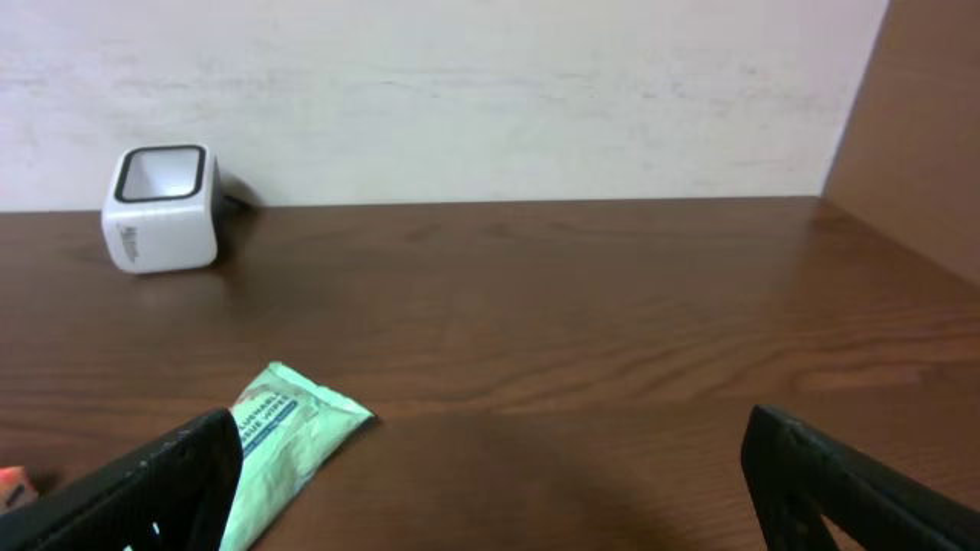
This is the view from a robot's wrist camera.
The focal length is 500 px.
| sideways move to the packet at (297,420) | left by 10.5 cm |
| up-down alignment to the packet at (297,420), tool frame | down by 11.8 cm |
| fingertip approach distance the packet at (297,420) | 14.4 cm |
